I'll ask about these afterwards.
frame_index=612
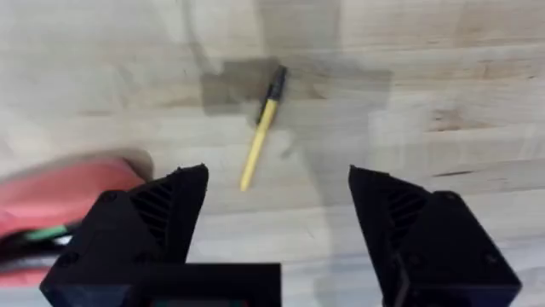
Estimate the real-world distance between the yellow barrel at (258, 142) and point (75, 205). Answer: 178 mm
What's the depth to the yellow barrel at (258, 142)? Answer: 336 mm
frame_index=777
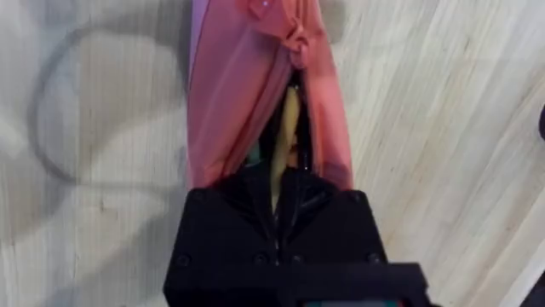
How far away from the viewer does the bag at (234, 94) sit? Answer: 170 mm
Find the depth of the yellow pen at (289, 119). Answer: 172 mm
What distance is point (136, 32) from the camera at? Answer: 205 mm
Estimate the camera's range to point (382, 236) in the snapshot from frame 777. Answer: 324 mm
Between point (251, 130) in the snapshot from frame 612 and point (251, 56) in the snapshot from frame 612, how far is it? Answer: 78 mm
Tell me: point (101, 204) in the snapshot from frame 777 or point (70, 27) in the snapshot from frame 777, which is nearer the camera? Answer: point (70, 27) in the snapshot from frame 777
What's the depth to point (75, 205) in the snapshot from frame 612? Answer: 270 mm
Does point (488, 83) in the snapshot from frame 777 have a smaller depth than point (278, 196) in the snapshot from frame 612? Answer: yes
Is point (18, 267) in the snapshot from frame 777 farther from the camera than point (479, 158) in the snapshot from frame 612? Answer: no
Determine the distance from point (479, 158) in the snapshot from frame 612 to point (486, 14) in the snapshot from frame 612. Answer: 164 mm
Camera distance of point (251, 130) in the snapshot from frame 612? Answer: 334 mm
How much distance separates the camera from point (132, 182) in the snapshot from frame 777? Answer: 247 mm
